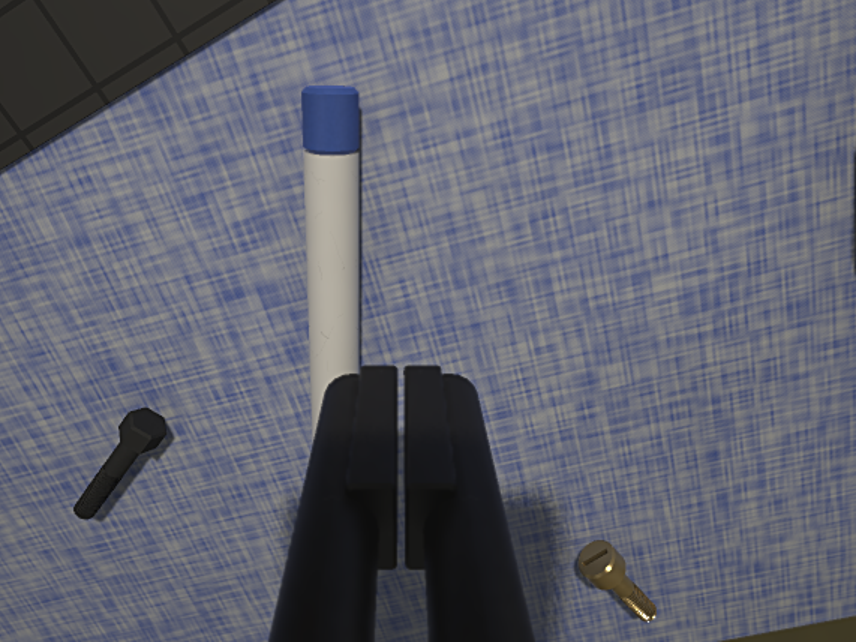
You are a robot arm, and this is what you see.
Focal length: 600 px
My fingers need to get to the marker at pixel (332, 233). Left or right, up or down, forward or back, by how much each, in cm? Leave out the unit. Positive means right and down and forward.
[-1.4, -2.0, 3.2]
My fingers need to get to the bolt at pixel (134, 441). Left or right, up or down, forward or back, by how much each, in cm? Leave out the unit. Count right and down and forward as positive.
[-6.5, 3.4, 3.5]
My fingers need to get to the bolt at pixel (612, 576). Left or right, up or down, forward or back, by how much each, in cm? Leave out the unit. Use signs: + is right and down and forward.
[5.7, 7.5, 3.4]
My fingers need to get to the surface at (356, 3). Left or right, up or down, forward or back, by how much each, in cm? Leave out the unit. Count right and down and forward as positive.
[-0.9, -6.4, 4.2]
My fingers need to get to the surface at (290, 5). Left or right, up or down, forward or back, by how much each, in cm? Leave out the unit. Positive means right and down and forward.
[-2.2, -6.4, 4.2]
My fingers need to get to the surface at (323, 38). Left or right, up or down, forward or back, by how much each, in cm? Leave out the unit. Positive means right and down and forward.
[-1.6, -5.8, 4.2]
